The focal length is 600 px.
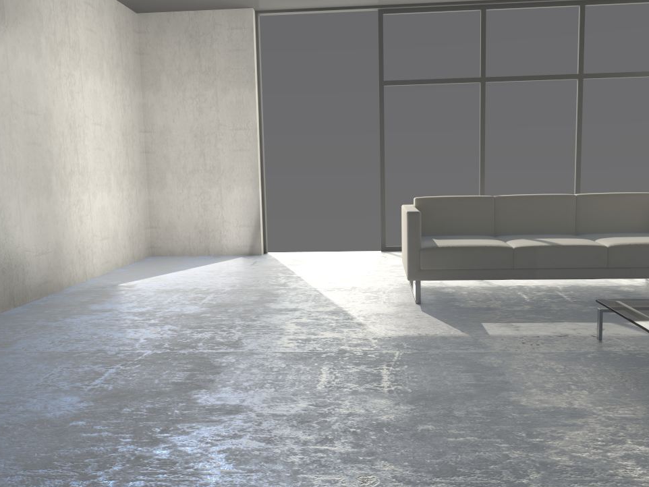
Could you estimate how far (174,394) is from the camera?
2340 millimetres

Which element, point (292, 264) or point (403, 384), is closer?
point (403, 384)

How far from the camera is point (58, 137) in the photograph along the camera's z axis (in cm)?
457

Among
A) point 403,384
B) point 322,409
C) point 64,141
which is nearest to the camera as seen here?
point 322,409

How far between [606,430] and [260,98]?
5.02 metres

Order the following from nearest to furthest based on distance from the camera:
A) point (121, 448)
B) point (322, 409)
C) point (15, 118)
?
point (121, 448) → point (322, 409) → point (15, 118)

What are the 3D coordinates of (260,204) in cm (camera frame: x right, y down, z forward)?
(-67, -41, 627)

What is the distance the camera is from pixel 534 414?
2.07m

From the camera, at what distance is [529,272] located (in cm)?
373

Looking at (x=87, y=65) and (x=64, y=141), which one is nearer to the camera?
(x=64, y=141)

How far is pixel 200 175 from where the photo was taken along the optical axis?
6.24 meters

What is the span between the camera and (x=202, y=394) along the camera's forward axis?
2.34 meters

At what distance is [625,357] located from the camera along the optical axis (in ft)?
8.70

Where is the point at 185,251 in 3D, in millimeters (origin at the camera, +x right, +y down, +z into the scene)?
(-1470, 90, 6355)

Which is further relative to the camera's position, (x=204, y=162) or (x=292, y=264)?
(x=204, y=162)

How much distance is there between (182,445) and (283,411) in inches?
15.4

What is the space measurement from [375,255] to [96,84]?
302 cm

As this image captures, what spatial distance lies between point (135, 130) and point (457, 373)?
4609mm

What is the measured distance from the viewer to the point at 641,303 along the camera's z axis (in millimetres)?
2852

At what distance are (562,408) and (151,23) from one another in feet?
18.2

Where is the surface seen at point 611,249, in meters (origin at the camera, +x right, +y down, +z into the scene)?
(1.76, 0.04, 3.66)

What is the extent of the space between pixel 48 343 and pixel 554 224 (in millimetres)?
3340

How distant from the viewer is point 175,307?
12.7 ft
